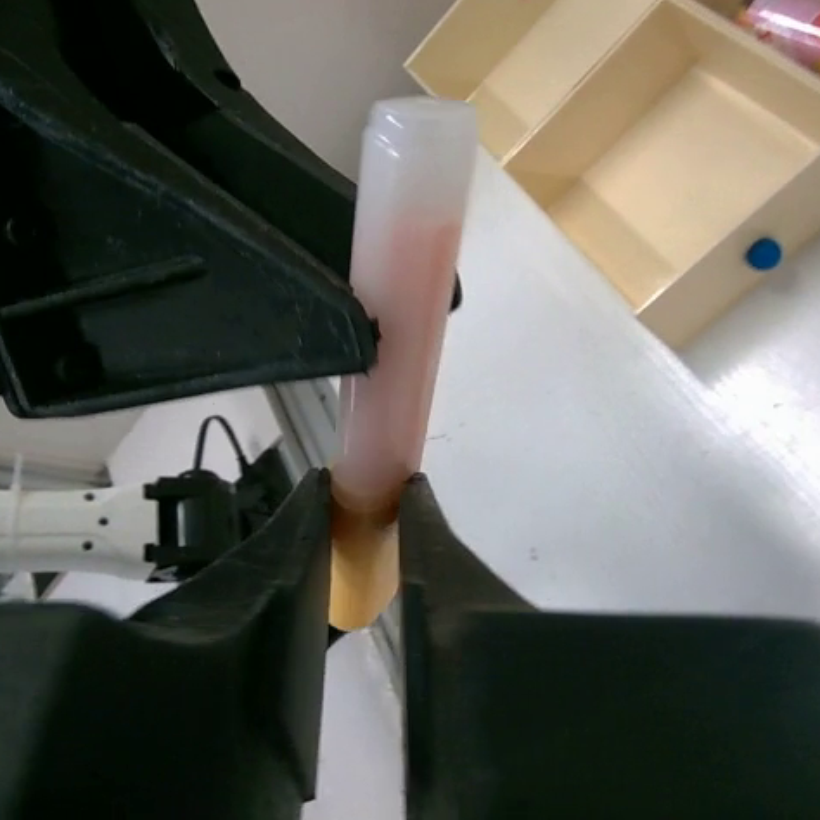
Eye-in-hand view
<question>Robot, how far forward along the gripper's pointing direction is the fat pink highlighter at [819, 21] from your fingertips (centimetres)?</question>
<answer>33.9</answer>
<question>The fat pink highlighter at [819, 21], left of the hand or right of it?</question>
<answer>right</answer>
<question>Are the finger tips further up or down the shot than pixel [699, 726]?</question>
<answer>up</answer>
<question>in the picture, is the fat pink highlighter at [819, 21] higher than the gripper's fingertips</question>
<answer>yes</answer>
